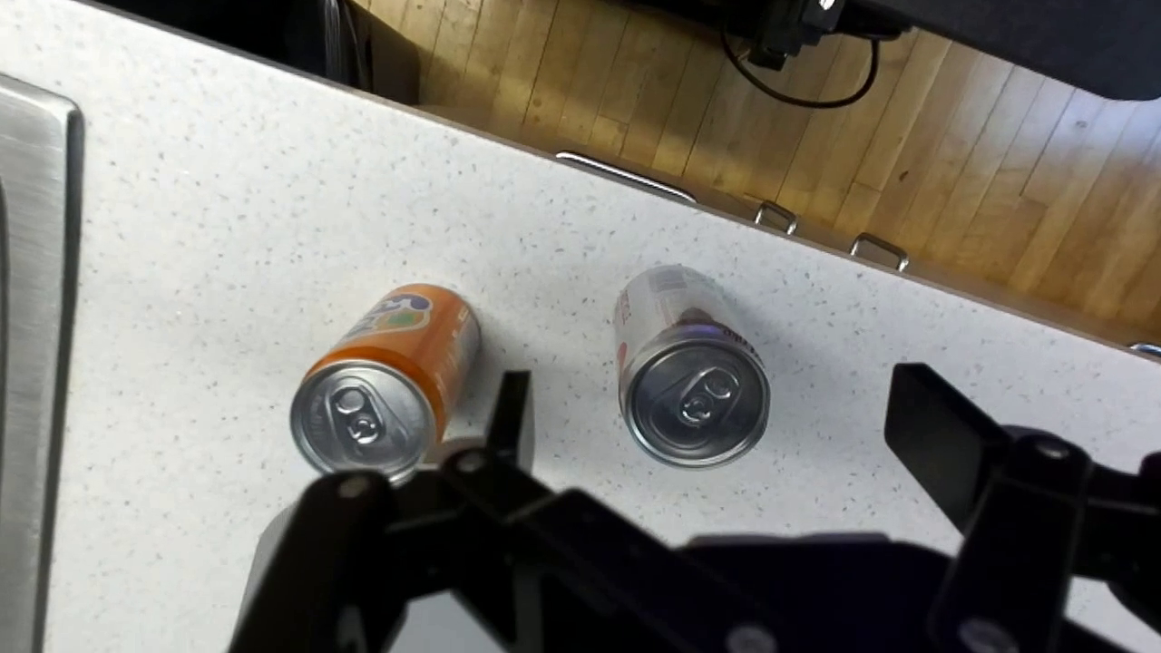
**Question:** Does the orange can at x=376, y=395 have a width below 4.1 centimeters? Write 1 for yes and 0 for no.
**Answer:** 0

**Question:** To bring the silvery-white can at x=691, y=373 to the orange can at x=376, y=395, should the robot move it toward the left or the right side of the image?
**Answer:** left

